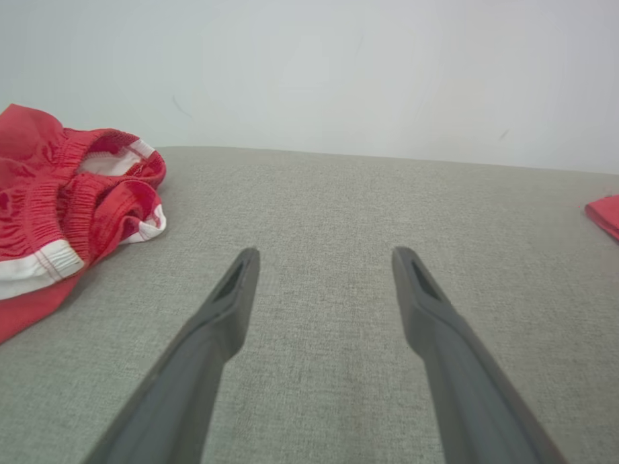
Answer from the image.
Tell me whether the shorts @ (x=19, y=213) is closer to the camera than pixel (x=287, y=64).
yep
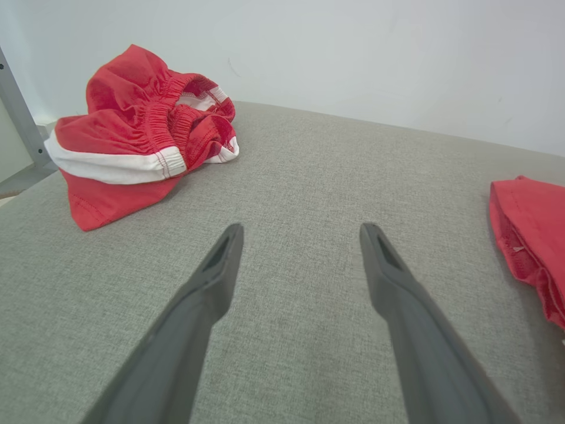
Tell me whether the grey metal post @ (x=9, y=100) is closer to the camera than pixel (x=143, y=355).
nope
